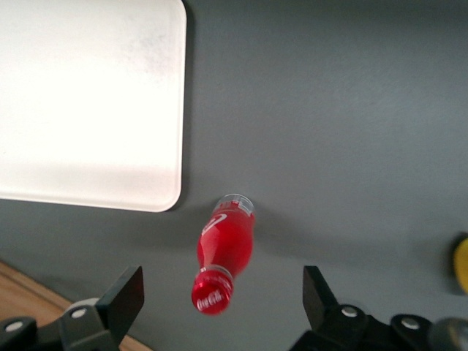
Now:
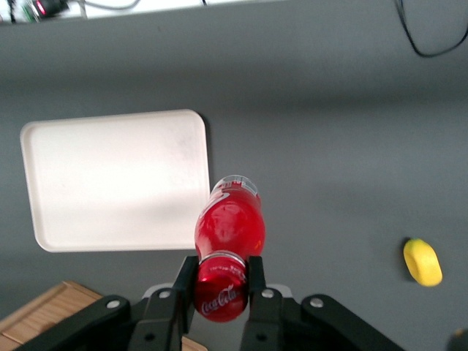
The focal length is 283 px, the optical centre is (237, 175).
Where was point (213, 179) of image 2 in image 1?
[190, 108]
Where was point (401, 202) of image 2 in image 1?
[467, 180]
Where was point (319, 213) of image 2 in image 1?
[344, 181]
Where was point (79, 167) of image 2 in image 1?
out of view
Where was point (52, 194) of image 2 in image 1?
out of view
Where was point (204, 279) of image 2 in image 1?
moved
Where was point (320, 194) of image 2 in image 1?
[351, 152]
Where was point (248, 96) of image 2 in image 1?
out of view
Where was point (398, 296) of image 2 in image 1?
[435, 312]
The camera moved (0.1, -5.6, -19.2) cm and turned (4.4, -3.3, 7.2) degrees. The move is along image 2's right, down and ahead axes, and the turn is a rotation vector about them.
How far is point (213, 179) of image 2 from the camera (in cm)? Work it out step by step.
Match in image 1: (190, 108)
Lens distortion: small
Without the rotation = (190, 108) rotated by (-4.4, 3.3, -7.2) degrees = (201, 136)
Parallax in y = 136 - 179 = -43 px
Pixels from centre = 136 - 175 = -39 px
Depth = (focal length * move down - pixels from centre * move ahead) / parallax = (283 * (-5.6) - (-39) * (-19.2)) / (-43) = (-1584.8 - 748.8) / (-43) = -2333.6 / (-43) = 54.3 cm
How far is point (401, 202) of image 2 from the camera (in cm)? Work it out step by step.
Match in image 1: (467, 180)
Lens distortion: small
Without the rotation = (467, 180) rotated by (-4.4, 3.3, -7.2) degrees = (496, 171)
Parallax in x = 496 - 401 = 95 px
Pixels from centre = 496 - 237 = 259 px
Depth = (focal length * move right - pixels from centre * move ahead) / parallax = (283 * 0.1 - 259 * (-19.2)) / 95 = (28.3 - (-4972.8)) / 95 = 5001.1 / 95 = 52.6 cm
